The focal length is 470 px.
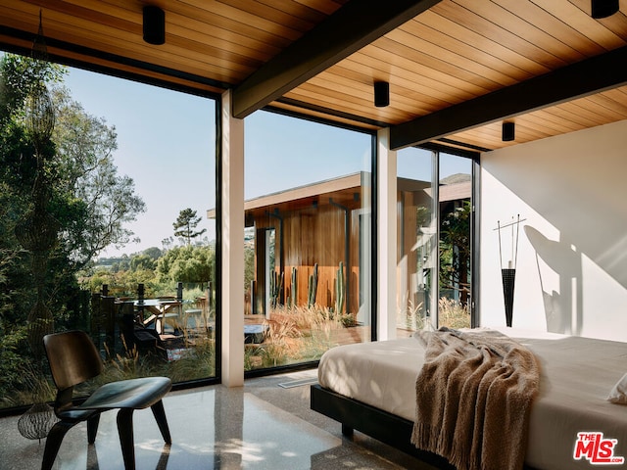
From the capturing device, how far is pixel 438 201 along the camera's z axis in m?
6.02

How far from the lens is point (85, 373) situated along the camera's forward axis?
273 centimetres

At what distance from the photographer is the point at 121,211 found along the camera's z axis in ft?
12.7

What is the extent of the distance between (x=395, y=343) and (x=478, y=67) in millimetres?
2300

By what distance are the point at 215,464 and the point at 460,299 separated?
14.8 feet

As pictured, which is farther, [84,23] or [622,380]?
[84,23]

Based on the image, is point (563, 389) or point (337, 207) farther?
point (337, 207)

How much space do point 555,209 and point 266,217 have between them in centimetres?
345

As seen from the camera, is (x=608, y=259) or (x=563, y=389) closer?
(x=563, y=389)

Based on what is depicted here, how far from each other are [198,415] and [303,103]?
3.00 m

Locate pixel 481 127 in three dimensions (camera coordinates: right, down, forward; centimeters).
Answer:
(191, -122, 537)

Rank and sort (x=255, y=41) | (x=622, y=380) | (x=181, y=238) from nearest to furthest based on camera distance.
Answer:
(x=622, y=380) < (x=255, y=41) < (x=181, y=238)

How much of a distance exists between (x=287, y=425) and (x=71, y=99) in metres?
2.93

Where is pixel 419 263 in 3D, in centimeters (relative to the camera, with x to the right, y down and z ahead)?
(131, 36, 584)

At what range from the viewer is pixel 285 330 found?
190 inches

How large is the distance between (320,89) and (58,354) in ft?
10.00

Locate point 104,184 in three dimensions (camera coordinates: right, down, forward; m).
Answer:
(-1.68, -0.40, 3.79)

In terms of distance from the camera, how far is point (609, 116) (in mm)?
4934

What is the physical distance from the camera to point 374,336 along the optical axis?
214 inches

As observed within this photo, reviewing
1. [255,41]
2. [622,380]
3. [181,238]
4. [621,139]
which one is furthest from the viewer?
[621,139]

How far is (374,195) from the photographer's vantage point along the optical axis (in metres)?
5.51

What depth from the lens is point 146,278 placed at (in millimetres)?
3979

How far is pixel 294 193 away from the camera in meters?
4.89
